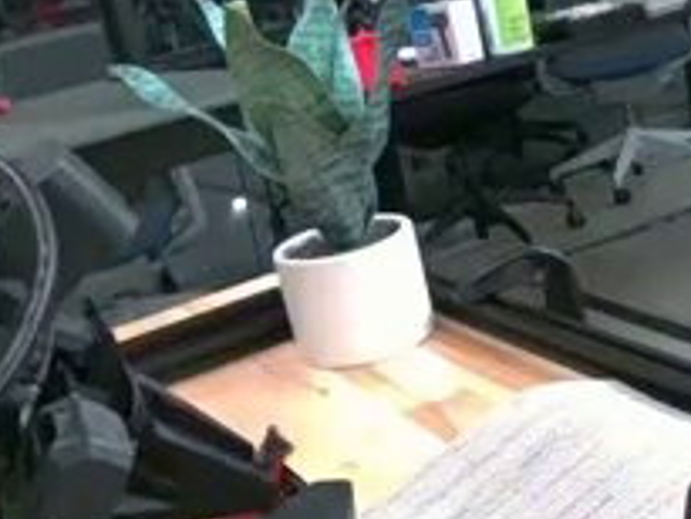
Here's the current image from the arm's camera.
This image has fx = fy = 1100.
Input: How far off is pixel (642,197) from whoever took this picture (m)? Number only.
Output: 3.74
Input: How far off is pixel (311,149) from whoever took this picture (m)? Number only.
Output: 0.68
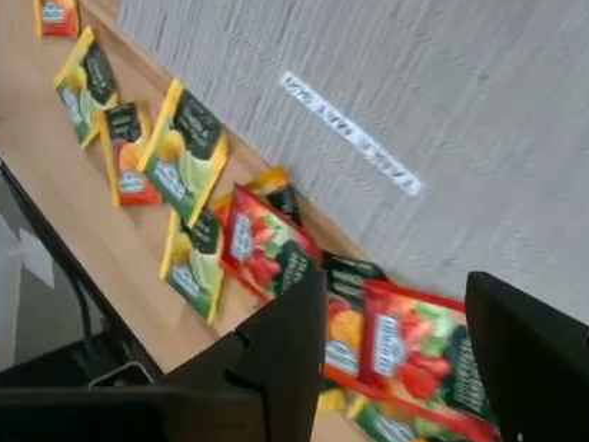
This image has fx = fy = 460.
Input: How far off is pixel (326,145) from whoever took this picture (m)? Number only.
Output: 0.25
Input: How far off is pixel (498,405) from whoever took this picture (m)? Number only.
Output: 0.08
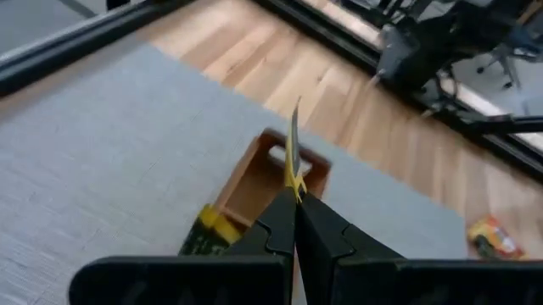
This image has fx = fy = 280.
Input: How far off is pixel (366,251) from whoever took this picture (m)? Number only.
Output: 0.06
Input: How far off is pixel (468,48) from whoever took this picture (m)? Number only.
Output: 0.39
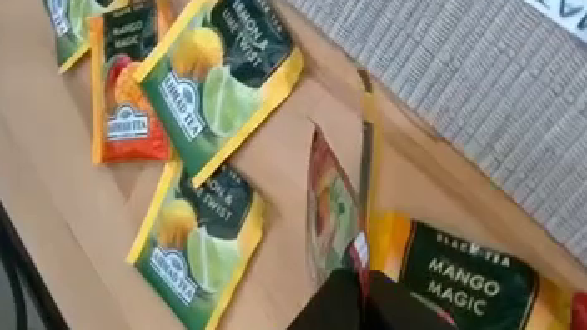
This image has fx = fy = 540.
Input: How far off is pixel (224,24) from whoever took this picture (m)? Number only.
Output: 0.23
Input: How far off is pixel (561,254) from whoever took this picture (m)? Number only.
Output: 0.15
